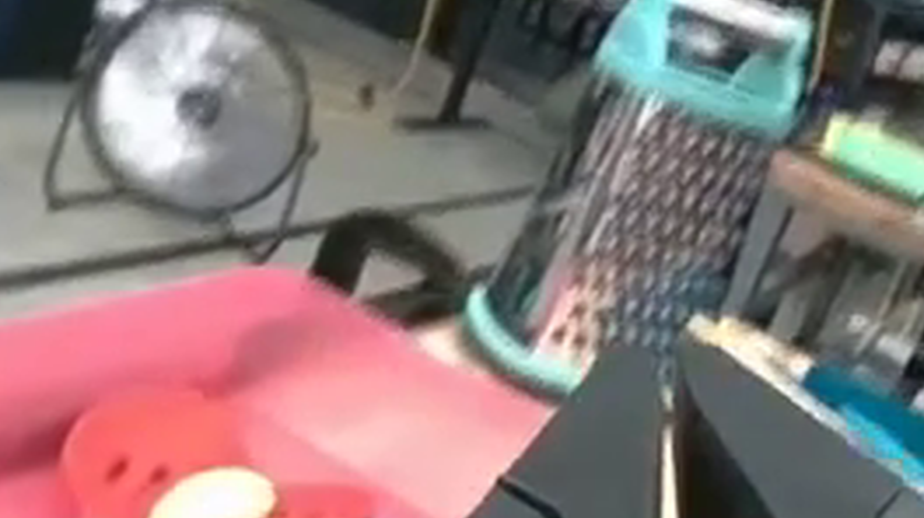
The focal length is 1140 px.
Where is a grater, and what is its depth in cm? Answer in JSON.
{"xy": [631, 229], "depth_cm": 66.3}
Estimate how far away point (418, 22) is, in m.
5.291
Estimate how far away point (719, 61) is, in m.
0.701
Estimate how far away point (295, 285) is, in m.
0.523
